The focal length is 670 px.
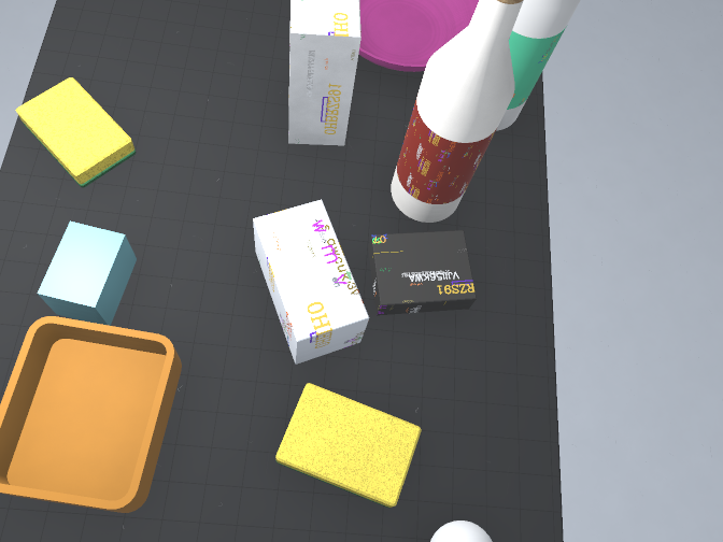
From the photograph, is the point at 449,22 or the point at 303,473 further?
the point at 449,22

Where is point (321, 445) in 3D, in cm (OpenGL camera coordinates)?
(-3.5, -15.1, -58.3)

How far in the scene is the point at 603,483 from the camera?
1365mm

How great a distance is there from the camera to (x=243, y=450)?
59.9cm

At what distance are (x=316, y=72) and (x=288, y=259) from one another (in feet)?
0.579

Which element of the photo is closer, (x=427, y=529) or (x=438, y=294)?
(x=427, y=529)

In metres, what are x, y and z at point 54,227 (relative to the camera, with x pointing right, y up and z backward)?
(-0.299, 0.042, -0.661)

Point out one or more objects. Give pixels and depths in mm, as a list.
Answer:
- box (309, 281): 588 mm
- block (88, 274): 589 mm
- sponge (349, 445): 585 mm

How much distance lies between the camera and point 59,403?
0.594 metres

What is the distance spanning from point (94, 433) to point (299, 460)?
0.181 m

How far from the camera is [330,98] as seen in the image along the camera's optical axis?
656 mm

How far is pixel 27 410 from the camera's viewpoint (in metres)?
0.585

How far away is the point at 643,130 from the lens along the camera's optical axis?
1732 millimetres

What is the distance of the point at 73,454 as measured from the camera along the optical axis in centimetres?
57.9

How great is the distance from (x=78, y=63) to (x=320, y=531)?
1.801 ft

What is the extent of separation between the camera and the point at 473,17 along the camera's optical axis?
0.488 m

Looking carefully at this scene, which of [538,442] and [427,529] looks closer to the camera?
[427,529]

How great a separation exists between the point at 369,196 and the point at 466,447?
0.275m
